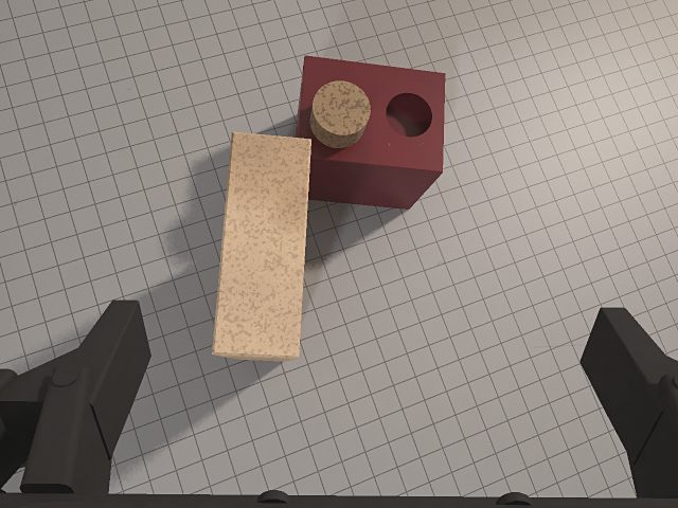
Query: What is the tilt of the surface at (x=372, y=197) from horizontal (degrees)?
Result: 90
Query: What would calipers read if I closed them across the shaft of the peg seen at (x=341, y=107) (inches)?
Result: 1.2
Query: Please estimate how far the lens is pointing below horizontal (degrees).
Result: 77
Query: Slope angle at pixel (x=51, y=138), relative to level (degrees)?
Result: 0
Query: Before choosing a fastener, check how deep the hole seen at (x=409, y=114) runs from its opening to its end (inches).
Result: 0.5
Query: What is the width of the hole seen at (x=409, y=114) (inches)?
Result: 1.0
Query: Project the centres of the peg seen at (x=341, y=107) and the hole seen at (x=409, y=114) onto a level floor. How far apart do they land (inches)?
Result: 1.6
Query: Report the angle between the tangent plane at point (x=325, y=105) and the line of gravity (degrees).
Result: 90
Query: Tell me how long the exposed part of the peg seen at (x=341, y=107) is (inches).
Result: 0.7
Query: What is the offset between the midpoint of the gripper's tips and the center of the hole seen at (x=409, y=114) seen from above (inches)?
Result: 5.5
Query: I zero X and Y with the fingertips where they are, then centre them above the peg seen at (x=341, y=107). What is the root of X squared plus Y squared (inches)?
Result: 4.9
